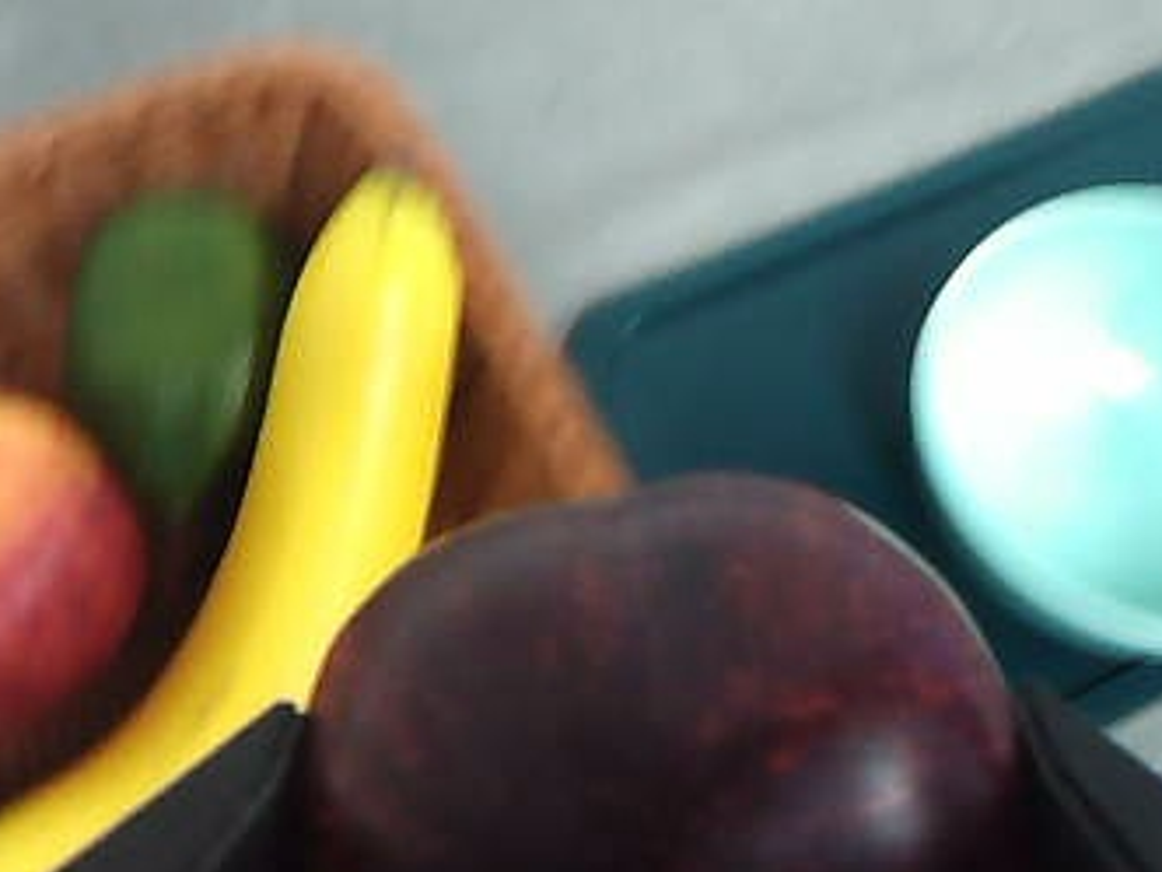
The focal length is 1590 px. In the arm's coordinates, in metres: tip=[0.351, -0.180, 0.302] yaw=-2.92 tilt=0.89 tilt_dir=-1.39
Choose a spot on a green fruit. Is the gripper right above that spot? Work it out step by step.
Green fruit: at (187, 285)
Where the gripper would land: (679, 741)
Offset right in the picture ≈ -0.102 m
Offset up in the picture ≈ 0.165 m
Picture right, in the arm's axes = (cos(yaw), sin(yaw)) = (cos(-2.92), sin(-2.92)) = (-0.976, -0.220)
Picture up, in the arm's axes = (-sin(yaw), cos(yaw)) = (0.220, -0.976)
Move = offset right × picture right + offset up × picture up = -0.102 × (-0.976, -0.220) + 0.165 × (0.220, -0.976) = (0.136, -0.139) m
Target = tip + move = (0.351, -0.180) + (0.136, -0.139) = (0.487, -0.319) m
Length of the move = √(0.136² + (-0.139)²) = 0.194 m
Lined up (within 0.02 m)? 0.194 ≥ 0.02, so no
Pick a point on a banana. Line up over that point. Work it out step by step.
Banana: at (334, 513)
Where the gripper would land: (679, 741)
Offset right in the picture ≈ -0.064 m
Offset up in the picture ≈ 0.111 m
Picture right, in the arm's axes = (cos(yaw), sin(yaw)) = (cos(-2.92), sin(-2.92)) = (-0.976, -0.220)
Picture up, in the arm's axes = (-sin(yaw), cos(yaw)) = (0.220, -0.976)
Move = offset right × picture right + offset up × picture up = -0.064 × (-0.976, -0.220) + 0.111 × (0.220, -0.976) = (0.087, -0.094) m
Target = tip + move = (0.351, -0.180) + (0.087, -0.094) = (0.438, -0.274) m
Length of the move = √(0.087² + (-0.094)²) = 0.128 m
Already lined up (within 0.02 m)? 0.128 ≥ 0.02, so no
